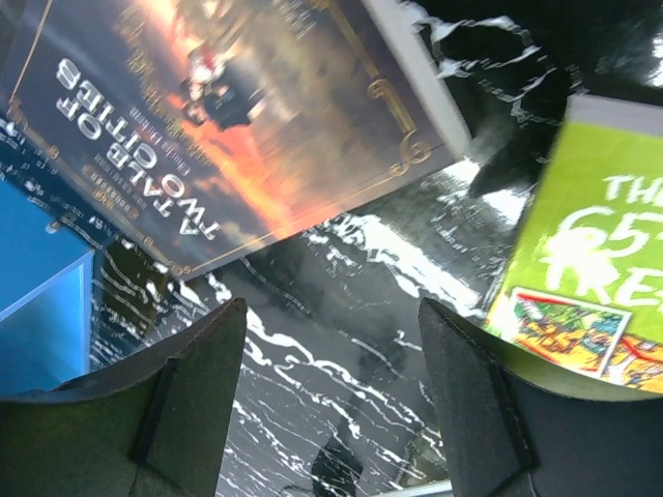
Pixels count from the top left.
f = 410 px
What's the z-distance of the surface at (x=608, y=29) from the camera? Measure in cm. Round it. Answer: 12 centimeters, roughly.
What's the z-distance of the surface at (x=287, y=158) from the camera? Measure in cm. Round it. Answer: 17 centimeters, roughly.
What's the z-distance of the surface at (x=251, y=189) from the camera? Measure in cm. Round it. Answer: 19 centimeters, roughly.
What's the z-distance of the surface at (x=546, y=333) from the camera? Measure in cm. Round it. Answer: 16 centimeters, roughly.
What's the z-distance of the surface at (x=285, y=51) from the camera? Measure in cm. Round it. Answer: 14 centimeters, roughly.
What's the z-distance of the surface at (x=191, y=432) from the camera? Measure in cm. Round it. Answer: 9 centimeters, roughly.
